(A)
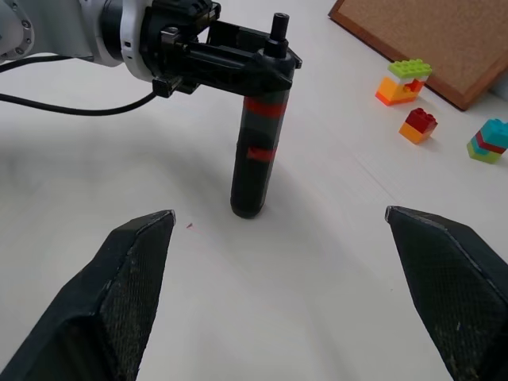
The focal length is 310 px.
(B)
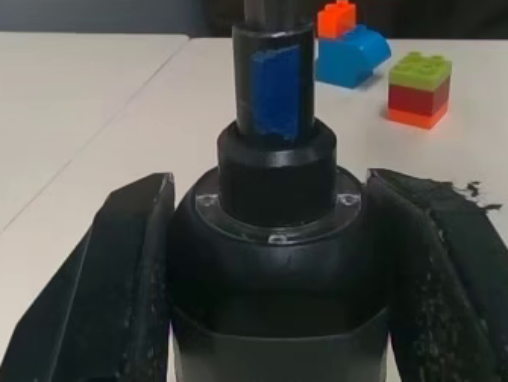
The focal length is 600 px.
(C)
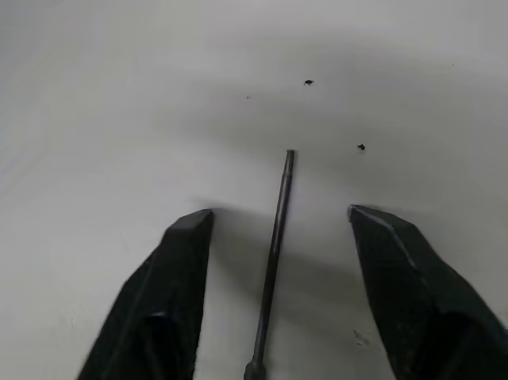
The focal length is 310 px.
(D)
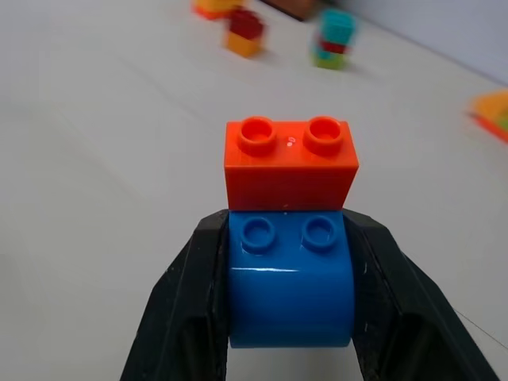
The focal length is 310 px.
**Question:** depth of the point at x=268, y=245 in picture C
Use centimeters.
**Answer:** About 10.3 cm.

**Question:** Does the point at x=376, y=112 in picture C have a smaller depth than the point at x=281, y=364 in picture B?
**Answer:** No.

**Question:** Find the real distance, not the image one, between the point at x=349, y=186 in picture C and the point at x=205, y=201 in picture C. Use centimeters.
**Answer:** About 4.8 cm.

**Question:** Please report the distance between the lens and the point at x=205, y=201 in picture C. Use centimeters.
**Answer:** About 10.5 cm.

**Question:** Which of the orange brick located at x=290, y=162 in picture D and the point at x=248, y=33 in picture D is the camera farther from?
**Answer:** The point at x=248, y=33 in picture D.

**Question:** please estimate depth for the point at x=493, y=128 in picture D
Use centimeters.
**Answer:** About 32.9 cm.

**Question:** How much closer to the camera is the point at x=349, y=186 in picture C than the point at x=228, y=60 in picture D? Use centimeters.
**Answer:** 21.7 cm.

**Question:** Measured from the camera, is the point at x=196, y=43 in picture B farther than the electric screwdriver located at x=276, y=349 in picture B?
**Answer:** Yes.

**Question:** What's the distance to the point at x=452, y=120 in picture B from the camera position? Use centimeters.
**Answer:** About 40.0 cm.

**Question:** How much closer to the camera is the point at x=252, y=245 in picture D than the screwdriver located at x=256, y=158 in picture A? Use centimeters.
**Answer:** 17.5 cm.

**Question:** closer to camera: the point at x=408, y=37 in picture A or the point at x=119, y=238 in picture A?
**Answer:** The point at x=119, y=238 in picture A.

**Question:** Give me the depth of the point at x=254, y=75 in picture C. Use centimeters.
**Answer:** About 10.7 cm.

